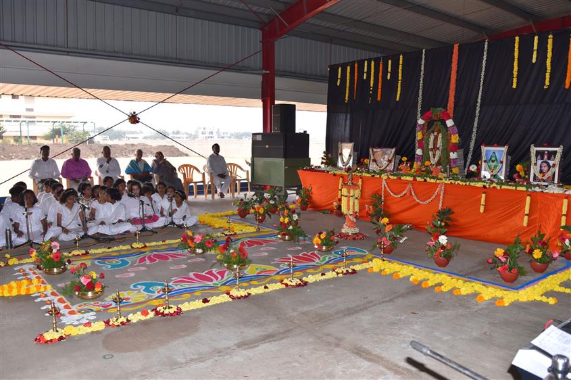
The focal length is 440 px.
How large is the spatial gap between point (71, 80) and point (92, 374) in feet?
30.8

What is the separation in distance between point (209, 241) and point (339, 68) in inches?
318

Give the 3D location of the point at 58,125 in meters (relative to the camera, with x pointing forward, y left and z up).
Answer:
(13.52, 6.97, 1.98)

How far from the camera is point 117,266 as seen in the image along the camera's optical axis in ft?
19.4

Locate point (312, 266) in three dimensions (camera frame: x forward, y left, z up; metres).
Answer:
(5.93, -0.36, -1.02)

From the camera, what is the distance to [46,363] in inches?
130

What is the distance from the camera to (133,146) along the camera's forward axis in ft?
84.4

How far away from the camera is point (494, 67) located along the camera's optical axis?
927cm

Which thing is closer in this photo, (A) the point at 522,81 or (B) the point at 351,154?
(A) the point at 522,81

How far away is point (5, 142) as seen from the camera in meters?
18.9

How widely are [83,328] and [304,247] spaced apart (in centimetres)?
375

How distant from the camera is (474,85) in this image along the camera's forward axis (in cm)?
964

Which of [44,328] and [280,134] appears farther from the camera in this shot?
[280,134]

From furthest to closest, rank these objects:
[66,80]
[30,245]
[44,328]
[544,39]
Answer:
[66,80], [544,39], [30,245], [44,328]

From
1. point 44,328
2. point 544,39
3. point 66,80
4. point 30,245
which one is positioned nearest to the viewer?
point 44,328

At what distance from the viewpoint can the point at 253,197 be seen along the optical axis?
980cm

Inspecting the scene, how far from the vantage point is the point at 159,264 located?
19.5ft

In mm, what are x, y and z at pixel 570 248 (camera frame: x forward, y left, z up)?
(5891, -3811, -781)

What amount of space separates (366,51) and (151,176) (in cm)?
1018

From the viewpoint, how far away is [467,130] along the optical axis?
384 inches

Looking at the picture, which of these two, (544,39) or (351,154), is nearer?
(544,39)

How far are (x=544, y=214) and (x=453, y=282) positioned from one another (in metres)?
2.69

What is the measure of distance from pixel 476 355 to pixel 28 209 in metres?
6.38
